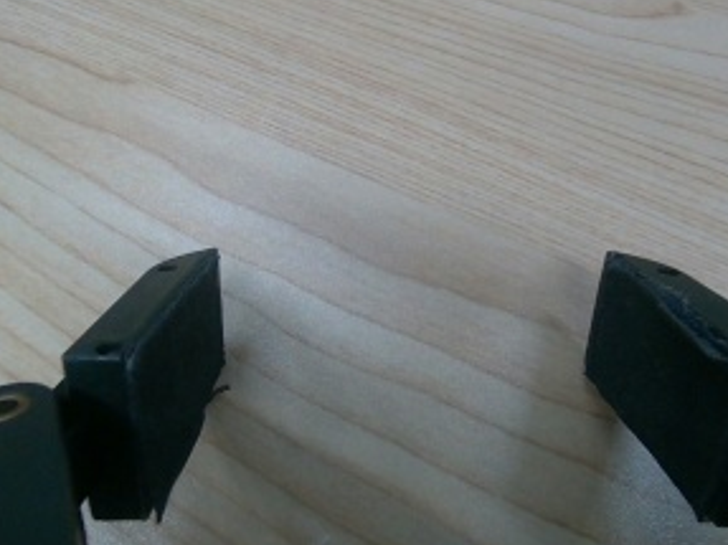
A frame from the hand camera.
i need the depth for the spot at 518,117
Round it.
=> Around 13 centimetres.
Determine whether the spot at 379,338 is positioned farther from the camera than the spot at 409,153. True or false?
=> False.
What depth does the camera see the spot at 584,462 at? Round it.
=> Around 10 centimetres.
In this image, is the spot at 8,51 over 6 centimetres away from the camera? True or false?
=> True.
